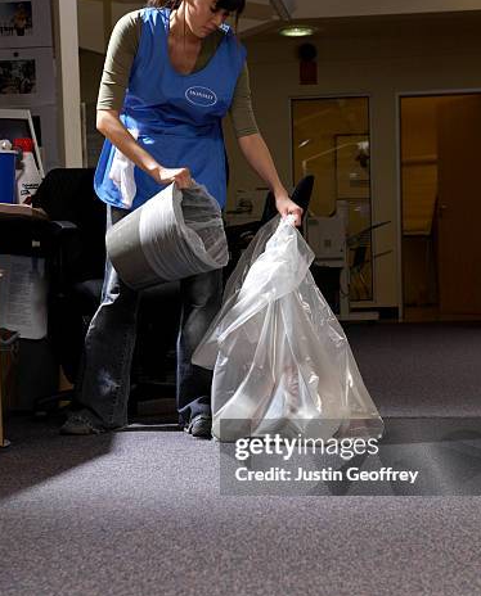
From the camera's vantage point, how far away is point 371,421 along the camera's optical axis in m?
2.23

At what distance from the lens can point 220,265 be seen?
7.85 feet

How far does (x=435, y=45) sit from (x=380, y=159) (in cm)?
103

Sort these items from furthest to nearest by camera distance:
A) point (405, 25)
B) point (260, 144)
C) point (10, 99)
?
point (405, 25)
point (10, 99)
point (260, 144)

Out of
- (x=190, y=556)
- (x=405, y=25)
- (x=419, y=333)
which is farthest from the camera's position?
(x=405, y=25)

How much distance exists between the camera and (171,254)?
2.24 m

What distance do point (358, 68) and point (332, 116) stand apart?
0.44 meters

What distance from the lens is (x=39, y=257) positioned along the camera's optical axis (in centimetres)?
308

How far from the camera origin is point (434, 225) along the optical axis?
398 inches

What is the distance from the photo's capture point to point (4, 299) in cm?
304

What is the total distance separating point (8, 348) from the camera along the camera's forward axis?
305cm

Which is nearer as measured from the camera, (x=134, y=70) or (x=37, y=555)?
(x=37, y=555)

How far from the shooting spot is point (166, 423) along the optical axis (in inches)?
110

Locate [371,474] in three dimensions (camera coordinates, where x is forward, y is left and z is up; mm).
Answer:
(1976, -267, -362)

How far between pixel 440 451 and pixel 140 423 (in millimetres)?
955

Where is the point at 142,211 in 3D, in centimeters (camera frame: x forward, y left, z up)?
(226, 23, 20)

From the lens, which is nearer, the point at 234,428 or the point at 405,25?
the point at 234,428

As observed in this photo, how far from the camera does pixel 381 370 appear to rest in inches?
163

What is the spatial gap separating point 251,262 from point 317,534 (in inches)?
35.5

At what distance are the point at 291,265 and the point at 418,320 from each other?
588 centimetres

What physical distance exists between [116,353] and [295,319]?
1.92 ft

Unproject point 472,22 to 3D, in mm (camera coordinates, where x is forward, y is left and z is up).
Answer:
(7698, -1820, 2162)

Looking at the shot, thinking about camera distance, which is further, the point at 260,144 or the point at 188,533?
the point at 260,144
